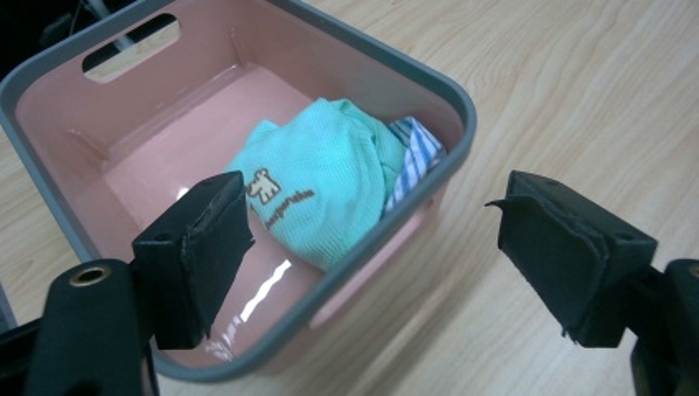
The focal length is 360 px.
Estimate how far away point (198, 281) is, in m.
0.075
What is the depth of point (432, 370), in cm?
20.4
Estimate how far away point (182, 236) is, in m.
0.071
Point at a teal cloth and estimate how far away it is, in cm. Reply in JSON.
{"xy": [319, 164], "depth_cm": 22.6}
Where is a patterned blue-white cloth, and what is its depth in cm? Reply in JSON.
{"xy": [426, 152], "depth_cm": 20.8}
